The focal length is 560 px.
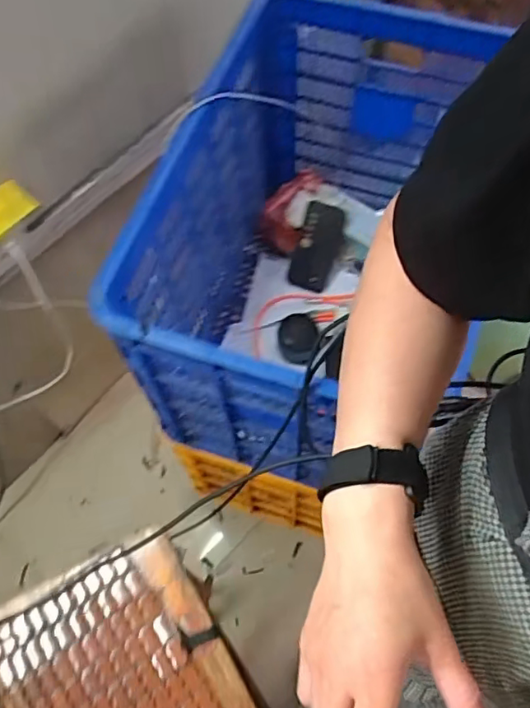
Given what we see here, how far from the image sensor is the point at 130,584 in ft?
2.014

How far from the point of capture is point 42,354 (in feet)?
3.747

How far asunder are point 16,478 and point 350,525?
1.131 meters

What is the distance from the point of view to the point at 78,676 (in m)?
0.589

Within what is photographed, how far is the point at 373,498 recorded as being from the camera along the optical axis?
307 mm

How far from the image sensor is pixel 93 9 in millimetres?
1408

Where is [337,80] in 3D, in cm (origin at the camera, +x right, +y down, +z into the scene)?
(11.2, -41.4, 94.6)

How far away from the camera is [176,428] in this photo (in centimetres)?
89.3

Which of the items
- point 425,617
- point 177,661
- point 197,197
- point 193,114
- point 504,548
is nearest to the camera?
point 425,617

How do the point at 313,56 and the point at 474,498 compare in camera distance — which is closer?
the point at 474,498

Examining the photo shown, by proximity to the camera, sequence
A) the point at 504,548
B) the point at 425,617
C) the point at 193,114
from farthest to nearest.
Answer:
the point at 193,114 > the point at 504,548 > the point at 425,617

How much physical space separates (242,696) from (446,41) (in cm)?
87.8

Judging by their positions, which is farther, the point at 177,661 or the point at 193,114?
the point at 193,114

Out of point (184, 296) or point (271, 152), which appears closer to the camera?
point (184, 296)

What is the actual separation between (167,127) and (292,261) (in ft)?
1.057

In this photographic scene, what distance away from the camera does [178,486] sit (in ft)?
4.195

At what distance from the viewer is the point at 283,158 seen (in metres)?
1.083

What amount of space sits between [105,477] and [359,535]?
1075mm

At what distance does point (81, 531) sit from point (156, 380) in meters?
0.677

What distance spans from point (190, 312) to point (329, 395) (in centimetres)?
40.7

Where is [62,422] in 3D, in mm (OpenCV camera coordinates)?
(-458, 164, 1273)

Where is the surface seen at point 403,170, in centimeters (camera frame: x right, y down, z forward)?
(24.6, -31.5, 105.4)

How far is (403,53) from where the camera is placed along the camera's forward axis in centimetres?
88.6
